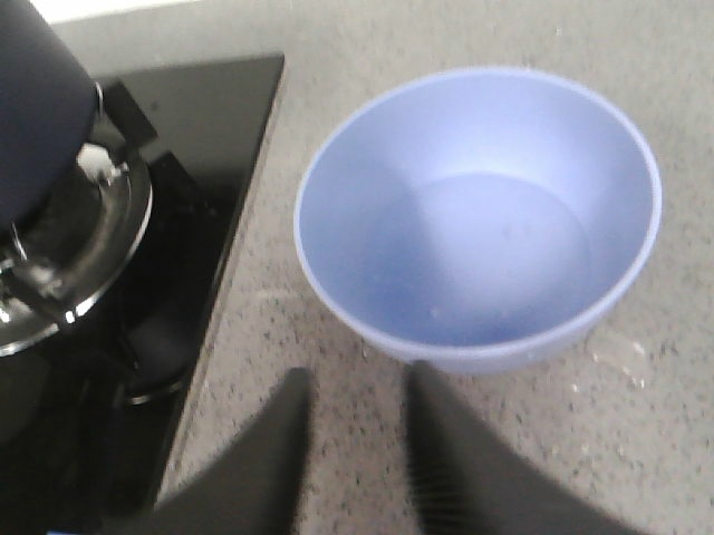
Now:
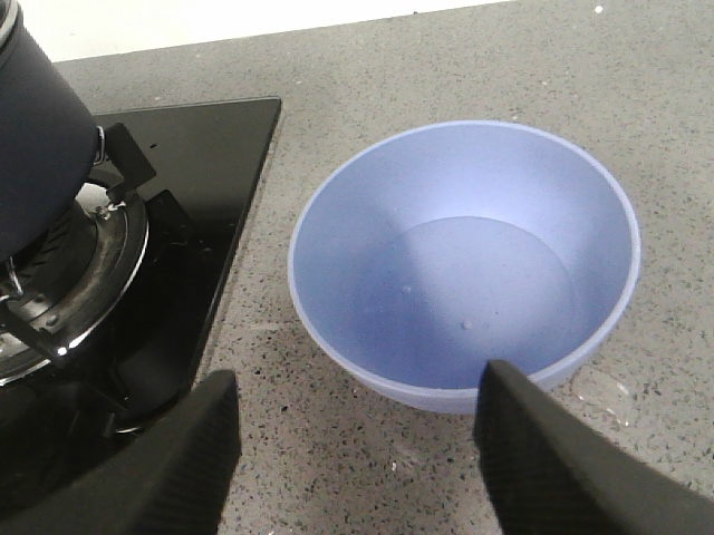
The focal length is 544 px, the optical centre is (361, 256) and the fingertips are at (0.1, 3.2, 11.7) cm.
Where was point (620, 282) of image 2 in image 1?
[638, 239]
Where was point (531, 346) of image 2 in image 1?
[543, 305]
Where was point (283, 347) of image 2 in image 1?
[292, 310]
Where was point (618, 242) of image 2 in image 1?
[637, 197]
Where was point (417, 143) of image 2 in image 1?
[425, 95]
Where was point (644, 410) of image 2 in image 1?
[661, 370]
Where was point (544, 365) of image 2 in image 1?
[558, 324]
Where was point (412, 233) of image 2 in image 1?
[420, 191]
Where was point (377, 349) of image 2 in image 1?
[386, 309]
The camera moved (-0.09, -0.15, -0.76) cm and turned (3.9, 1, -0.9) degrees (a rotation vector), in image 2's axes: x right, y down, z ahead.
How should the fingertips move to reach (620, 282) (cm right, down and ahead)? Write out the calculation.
In image 1: (638, 239)
Lens distortion: small
Corrected for the turn = (638, 239) rotated by (-3.9, -1, 0.9) degrees = (626, 280)
Shift in x = 626 − 620 = 6 px, too small to triangulate
Depth by eye ≈ 21.5 cm
Right of the camera = (x − centre x) × depth ÷ focal length = (620 − 361) × 21.5 ÷ 544 = 10.2 cm
Down from the camera = (y − centre y) × depth ÷ focal length = (282 − 256) × 21.5 ÷ 544 = 1.0 cm
From the fingertips = (right, down, depth) − fingertips = (10.2, 1.0, 21.5) − (0.1, 3.2, 11.7) = (10.1, -2.2, 9.8) cm
If I closed now, would that point be between the fingertips? no
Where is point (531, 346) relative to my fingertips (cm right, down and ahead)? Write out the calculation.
In image 1: (543, 305)
Lens distortion: small
Corrected for the turn = (543, 305) rotated by (-3.9, -1, 0.9) degrees = (533, 345)
Shift in x = 533 − 531 = 2 px, too small to triangulate
Depth by eye ≈ 26.5 cm
Right of the camera = (x − centre x) × depth ÷ focal length = (531 − 361) × 26.5 ÷ 544 = 8.3 cm
Down from the camera = (y − centre y) × depth ÷ focal length = (346 − 256) × 26.5 ÷ 544 = 4.4 cm
From the fingertips = (right, down, depth) − fingertips = (8.3, 4.4, 26.5) − (0.1, 3.2, 11.7) = (8.2, 1.2, 14.8) cm
If I closed now, would that point be between the fingertips? no
